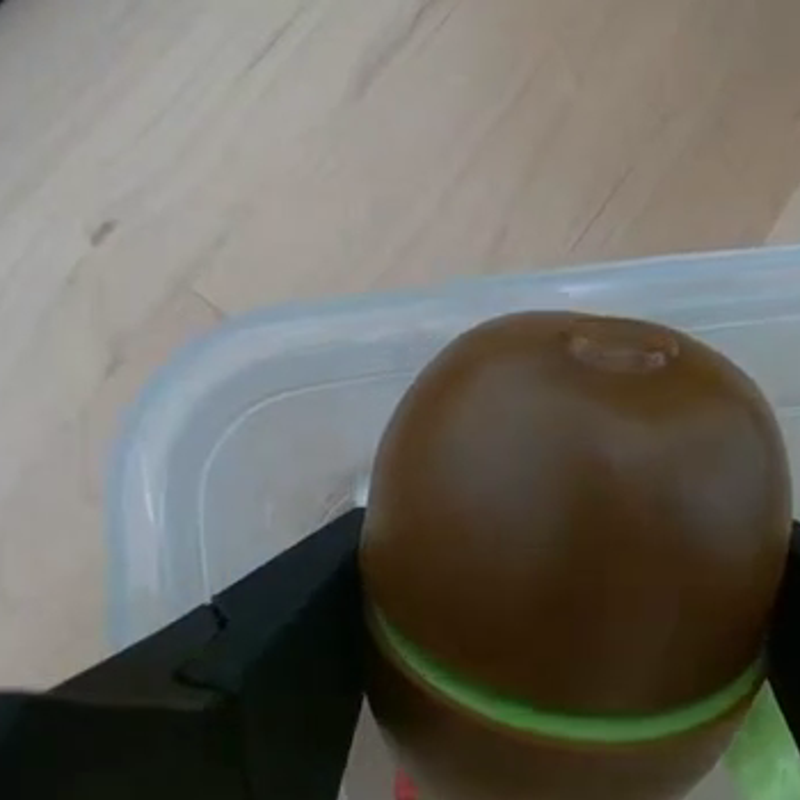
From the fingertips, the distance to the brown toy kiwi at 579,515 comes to 1.4 in.
